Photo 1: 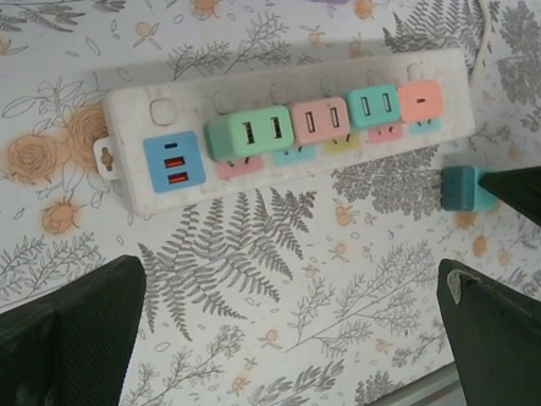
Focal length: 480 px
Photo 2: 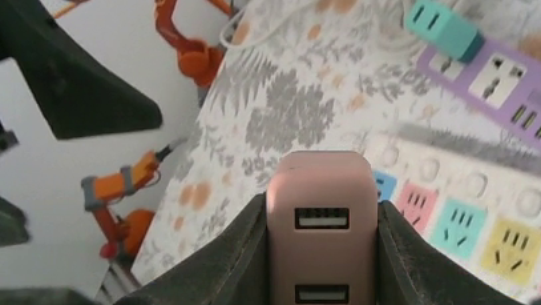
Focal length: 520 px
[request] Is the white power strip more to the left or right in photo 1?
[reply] Left
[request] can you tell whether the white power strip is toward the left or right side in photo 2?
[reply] Right
